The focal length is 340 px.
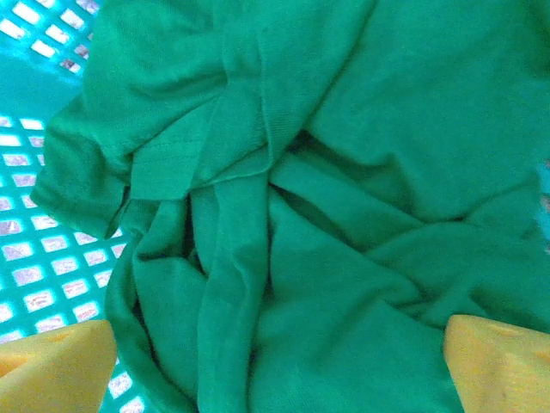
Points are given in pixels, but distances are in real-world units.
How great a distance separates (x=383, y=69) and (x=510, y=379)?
93mm

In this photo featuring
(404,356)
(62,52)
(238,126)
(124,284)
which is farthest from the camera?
(62,52)

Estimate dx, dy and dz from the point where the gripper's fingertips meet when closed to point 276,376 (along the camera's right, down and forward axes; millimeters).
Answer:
(-1, 17, 9)

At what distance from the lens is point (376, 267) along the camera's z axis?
0.366 ft

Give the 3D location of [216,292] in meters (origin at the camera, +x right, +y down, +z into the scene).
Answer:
(-0.022, 0.031, 0.120)

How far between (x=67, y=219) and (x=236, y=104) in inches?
3.54

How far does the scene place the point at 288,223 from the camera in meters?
0.120

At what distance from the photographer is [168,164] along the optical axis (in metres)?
0.132

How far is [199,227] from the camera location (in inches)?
5.30

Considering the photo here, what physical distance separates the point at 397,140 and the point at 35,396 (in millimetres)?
120

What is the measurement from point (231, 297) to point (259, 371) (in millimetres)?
26

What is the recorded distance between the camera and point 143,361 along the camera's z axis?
0.411 feet

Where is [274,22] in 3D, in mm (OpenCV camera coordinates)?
(-1, -58, 106)

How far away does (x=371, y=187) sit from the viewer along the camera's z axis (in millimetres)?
126

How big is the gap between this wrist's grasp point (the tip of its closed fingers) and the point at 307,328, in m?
0.017

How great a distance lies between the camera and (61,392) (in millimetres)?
72

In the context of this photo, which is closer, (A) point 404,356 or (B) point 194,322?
(A) point 404,356

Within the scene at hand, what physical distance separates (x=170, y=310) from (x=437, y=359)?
95 mm

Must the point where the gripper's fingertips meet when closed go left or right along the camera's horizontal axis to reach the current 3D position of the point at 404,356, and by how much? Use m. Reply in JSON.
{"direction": "right", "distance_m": 0.036}

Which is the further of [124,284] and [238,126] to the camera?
[124,284]

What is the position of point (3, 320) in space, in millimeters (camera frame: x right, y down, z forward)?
(-91, 38, 111)

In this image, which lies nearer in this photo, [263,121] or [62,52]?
[263,121]

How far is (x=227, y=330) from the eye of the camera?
0.113 m

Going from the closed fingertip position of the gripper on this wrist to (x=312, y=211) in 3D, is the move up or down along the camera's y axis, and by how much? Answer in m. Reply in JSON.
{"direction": "up", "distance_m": 0.034}

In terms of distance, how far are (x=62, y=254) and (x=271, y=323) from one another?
9.3 cm

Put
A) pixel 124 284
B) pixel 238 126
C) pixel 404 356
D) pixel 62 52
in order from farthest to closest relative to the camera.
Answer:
pixel 62 52, pixel 124 284, pixel 238 126, pixel 404 356

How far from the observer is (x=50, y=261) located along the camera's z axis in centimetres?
13.2
